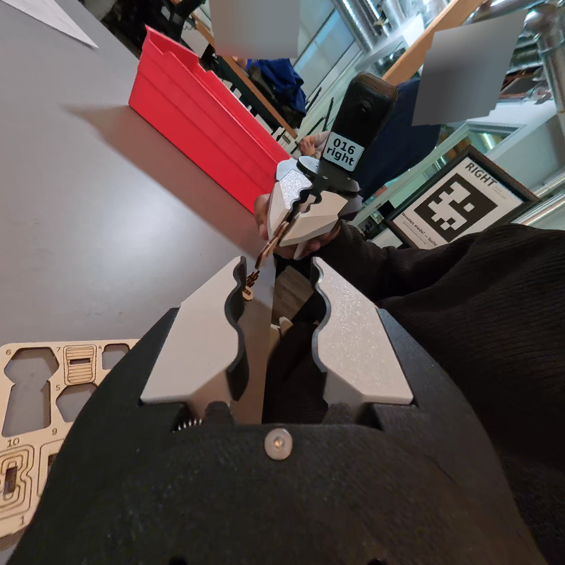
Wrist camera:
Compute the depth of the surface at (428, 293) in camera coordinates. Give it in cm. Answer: roughly 31.9 centimetres
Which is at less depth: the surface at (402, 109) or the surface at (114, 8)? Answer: the surface at (402, 109)
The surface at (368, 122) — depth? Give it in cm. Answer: roughly 22.2 centimetres
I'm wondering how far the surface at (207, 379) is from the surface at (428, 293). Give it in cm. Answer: roughly 33.3 centimetres
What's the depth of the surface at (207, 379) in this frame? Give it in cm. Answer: roughly 6.7 centimetres
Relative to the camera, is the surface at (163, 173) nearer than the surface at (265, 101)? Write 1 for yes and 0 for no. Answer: 1
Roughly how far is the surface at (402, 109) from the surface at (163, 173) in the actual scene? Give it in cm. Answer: roughly 121.0 centimetres
